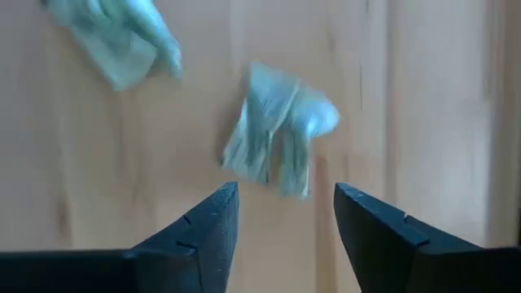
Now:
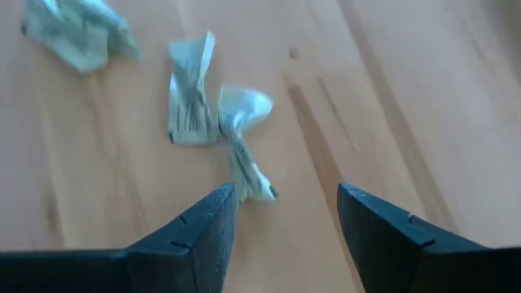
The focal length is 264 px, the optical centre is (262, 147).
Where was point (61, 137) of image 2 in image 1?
[79, 145]
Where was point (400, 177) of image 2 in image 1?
hidden
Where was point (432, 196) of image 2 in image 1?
hidden
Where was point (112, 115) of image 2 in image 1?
[140, 136]
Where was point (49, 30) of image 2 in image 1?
[78, 18]
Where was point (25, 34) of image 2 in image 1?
[41, 5]
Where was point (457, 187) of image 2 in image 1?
hidden
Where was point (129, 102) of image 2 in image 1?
[161, 127]
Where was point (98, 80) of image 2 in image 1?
[129, 91]
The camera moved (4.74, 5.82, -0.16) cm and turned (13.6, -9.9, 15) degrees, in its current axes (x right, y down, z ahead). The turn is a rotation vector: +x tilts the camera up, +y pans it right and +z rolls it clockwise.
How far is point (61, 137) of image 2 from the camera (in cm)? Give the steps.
In image 1: (79, 145)
Lens distortion: small
With the camera's turn undone = (79, 145) rotated by (-13.6, 9.9, -15) degrees = (146, 245)
Disparity in y = 245 - 137 = 108 px
Pixels from centre = 245 - 147 = 98 px
Depth = (focal length × move down - pixels from centre × move ahead) / disparity = (264 × 5.82 - 98 × (-0.16)) / 108 = (1536.48 - (-15.68)) / 108 = 1552.16 / 108 = 14.4 cm
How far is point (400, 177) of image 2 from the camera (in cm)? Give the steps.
In image 1: hidden, so can't triangulate
Estimated depth ≈ 13.1 cm
